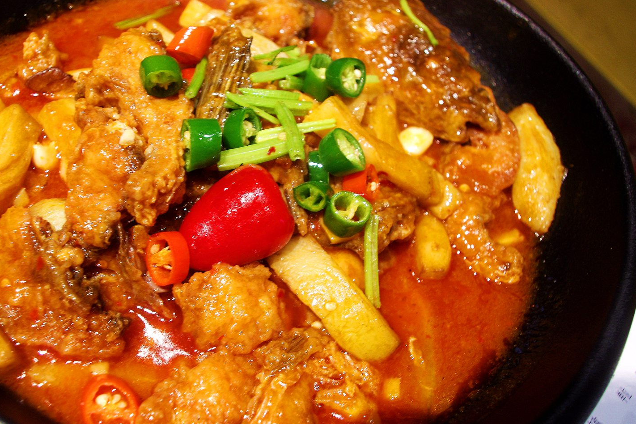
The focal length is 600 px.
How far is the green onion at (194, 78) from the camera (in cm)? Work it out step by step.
Opposite edges: (206, 57), (188, 99)
Actual span ≈ 2.2 cm
Span in pixels = √((206 − 188)² + (99 − 57)²) = 46 px
Distance from the camera = focal length × actual span / span in pixels = 600 × 2.2 / 46 = 28.7 cm
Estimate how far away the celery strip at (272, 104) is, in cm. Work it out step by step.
Opposite edges: (227, 97), (312, 106)
Actual span ≈ 4.0 cm
Span in pixels = √((312 − 227)² + (106 − 97)²) = 85 px
Distance from the camera = focal length × actual span / span in pixels = 600 × 4.0 / 85 = 28.2 cm
